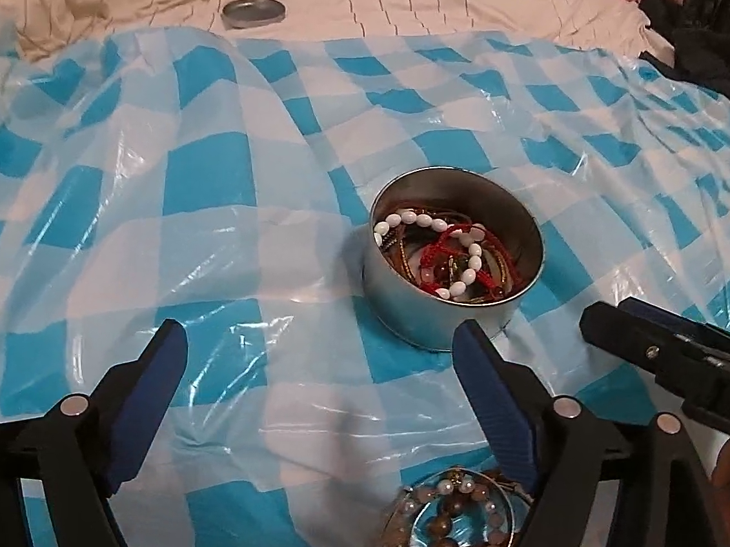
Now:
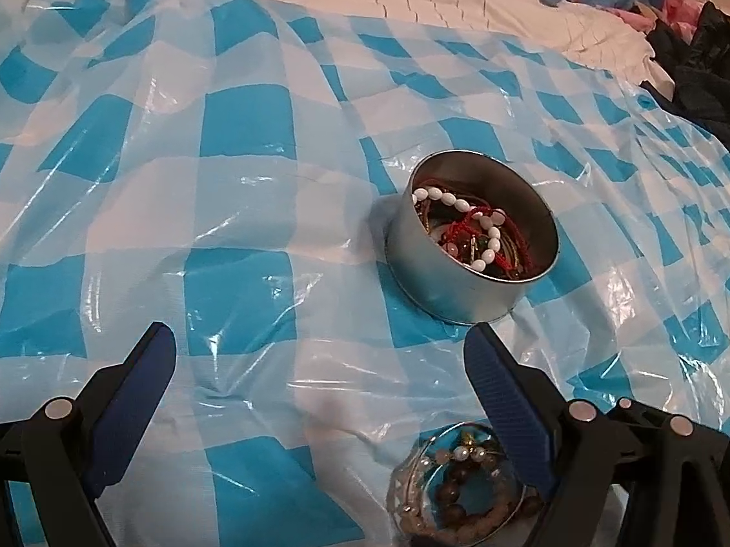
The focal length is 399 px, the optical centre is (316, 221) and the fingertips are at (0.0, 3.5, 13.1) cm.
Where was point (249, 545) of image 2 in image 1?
out of view
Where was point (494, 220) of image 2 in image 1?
[473, 236]
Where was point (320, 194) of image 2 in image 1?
[287, 236]
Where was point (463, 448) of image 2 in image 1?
[447, 482]
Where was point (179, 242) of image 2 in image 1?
[147, 301]
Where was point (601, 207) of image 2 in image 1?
[599, 201]
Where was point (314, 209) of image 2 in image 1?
[281, 252]
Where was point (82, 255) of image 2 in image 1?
[64, 321]
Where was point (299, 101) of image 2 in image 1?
[259, 144]
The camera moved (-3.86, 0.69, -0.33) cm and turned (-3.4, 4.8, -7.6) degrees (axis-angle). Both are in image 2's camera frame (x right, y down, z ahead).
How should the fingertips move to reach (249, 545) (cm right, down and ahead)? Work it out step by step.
Match in image 1: out of view, so can't triangulate
Estimated depth ≈ 11.3 cm
Right of the camera ≈ -2.6 cm
Down from the camera ≈ 12.3 cm
Offset = (right, down, depth) - fingertips = (-2.6, 12.3, 11.3) - (0.0, 3.5, 13.1) = (-2.6, 8.8, -1.8) cm
If I closed now, would that point be between the fingertips? no
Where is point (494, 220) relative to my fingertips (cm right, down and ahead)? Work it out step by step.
Match in image 1: (473, 236)
Lens distortion: too large to triangulate
Estimated depth ≈ 23.2 cm
Right of the camera ≈ 11.1 cm
Down from the camera ≈ -0.1 cm
Offset = (right, down, depth) - fingertips = (11.1, -0.1, 23.2) - (0.0, 3.5, 13.1) = (11.1, -3.6, 10.1) cm
If I closed now, would that point be between the fingertips? no
